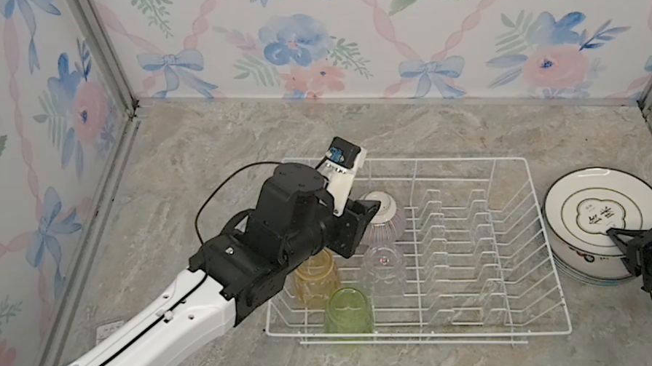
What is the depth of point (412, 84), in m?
1.233
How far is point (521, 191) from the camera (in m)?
0.974
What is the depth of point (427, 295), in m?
0.919
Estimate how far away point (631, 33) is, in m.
1.127
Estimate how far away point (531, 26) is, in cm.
112.3
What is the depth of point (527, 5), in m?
1.078
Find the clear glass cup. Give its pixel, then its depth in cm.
(383, 266), 85.4 cm
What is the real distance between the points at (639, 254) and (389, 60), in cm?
61.5
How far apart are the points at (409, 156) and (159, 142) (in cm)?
53.3
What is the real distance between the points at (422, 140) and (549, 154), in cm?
26.7
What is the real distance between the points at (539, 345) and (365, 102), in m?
0.618
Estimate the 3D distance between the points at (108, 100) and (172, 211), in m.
0.340
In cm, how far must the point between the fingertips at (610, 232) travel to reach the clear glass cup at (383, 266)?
41.4
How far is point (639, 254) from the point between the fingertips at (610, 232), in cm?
10.3
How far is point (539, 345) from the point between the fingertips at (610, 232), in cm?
23.6
